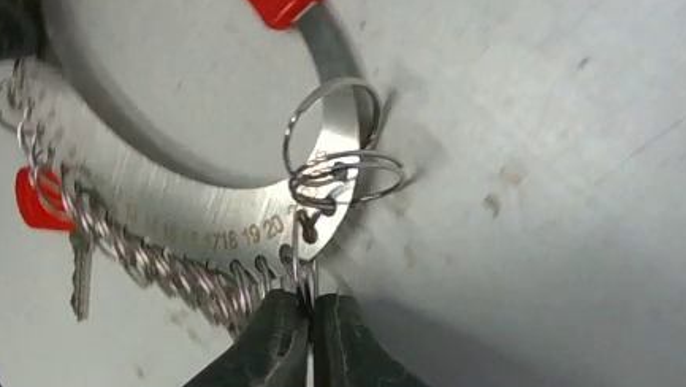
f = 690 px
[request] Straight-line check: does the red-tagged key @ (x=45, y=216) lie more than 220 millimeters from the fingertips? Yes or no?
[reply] no
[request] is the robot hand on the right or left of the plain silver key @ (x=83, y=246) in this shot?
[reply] right
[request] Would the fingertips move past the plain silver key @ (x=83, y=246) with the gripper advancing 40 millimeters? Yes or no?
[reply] no
